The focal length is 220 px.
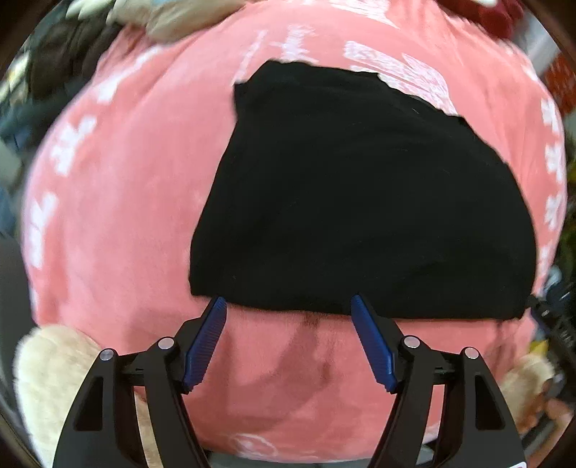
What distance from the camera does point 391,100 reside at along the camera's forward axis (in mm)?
170

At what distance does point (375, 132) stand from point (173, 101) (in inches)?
9.00

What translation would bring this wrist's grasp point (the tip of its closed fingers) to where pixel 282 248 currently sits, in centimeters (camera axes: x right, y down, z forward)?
(-0.4, -3.0, 0.2)

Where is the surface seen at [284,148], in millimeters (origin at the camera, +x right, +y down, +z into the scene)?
(-3, -62, 143)

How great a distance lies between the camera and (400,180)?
5.65 inches

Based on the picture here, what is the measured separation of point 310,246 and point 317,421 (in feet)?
0.39

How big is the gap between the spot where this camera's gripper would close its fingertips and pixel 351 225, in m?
0.06

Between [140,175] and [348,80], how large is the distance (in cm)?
22.6

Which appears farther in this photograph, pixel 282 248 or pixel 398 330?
pixel 282 248

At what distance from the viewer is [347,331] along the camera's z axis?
0.13 m

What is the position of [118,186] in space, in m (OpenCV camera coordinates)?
(-0.179, -0.056, 0.180)

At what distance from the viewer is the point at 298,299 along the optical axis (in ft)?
0.41

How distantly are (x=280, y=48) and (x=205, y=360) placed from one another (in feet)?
1.18

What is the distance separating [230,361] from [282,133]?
0.16m

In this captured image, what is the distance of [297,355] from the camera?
122 millimetres

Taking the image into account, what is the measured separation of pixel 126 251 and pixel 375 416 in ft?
0.80

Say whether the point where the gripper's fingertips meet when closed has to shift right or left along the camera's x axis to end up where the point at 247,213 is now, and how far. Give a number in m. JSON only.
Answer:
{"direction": "left", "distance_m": 0.025}

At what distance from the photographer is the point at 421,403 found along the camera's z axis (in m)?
0.04

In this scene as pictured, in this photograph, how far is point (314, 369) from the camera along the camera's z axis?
0.12 meters

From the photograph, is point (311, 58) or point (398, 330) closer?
point (398, 330)

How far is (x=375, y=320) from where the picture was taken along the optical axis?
85mm

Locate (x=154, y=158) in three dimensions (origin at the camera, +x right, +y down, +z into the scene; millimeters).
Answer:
(-133, -80, 181)

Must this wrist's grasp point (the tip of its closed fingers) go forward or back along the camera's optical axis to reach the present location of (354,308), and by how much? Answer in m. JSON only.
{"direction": "back", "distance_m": 0.025}

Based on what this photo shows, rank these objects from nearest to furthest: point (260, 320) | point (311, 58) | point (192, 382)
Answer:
point (192, 382) → point (260, 320) → point (311, 58)

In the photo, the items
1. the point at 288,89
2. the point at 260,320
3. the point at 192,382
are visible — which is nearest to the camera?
the point at 192,382

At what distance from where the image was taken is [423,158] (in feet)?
0.50

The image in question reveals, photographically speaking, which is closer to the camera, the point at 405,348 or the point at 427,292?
the point at 405,348
